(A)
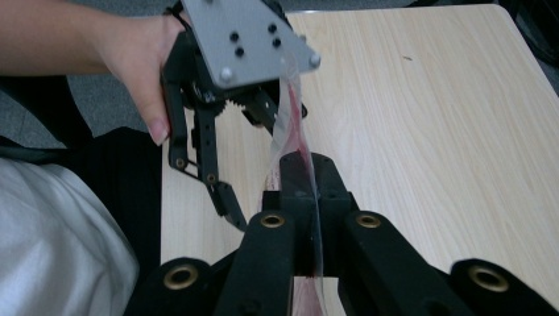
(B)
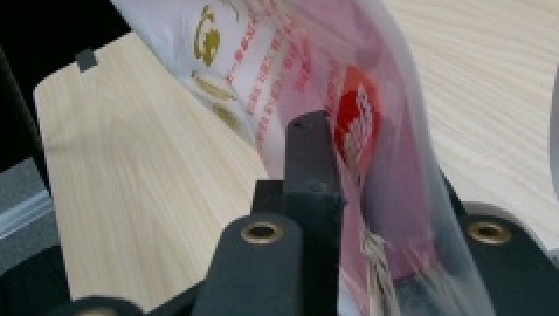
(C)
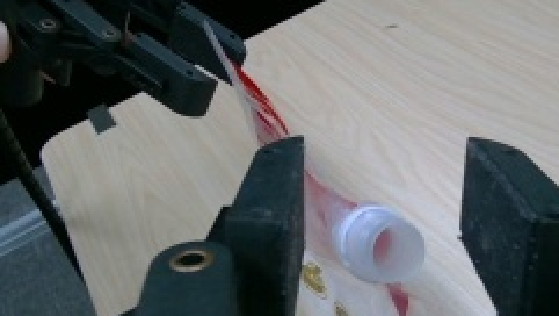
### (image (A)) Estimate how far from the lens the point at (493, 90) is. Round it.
Roughly 44 cm.

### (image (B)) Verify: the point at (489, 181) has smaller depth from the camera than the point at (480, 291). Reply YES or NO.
NO.

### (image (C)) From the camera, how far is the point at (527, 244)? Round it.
Roughly 7 cm.

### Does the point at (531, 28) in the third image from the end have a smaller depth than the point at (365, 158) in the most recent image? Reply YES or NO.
NO.

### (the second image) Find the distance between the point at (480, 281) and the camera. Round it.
Roughly 6 cm.

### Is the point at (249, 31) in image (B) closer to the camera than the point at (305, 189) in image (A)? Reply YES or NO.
NO.

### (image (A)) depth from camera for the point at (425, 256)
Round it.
Roughly 34 cm.

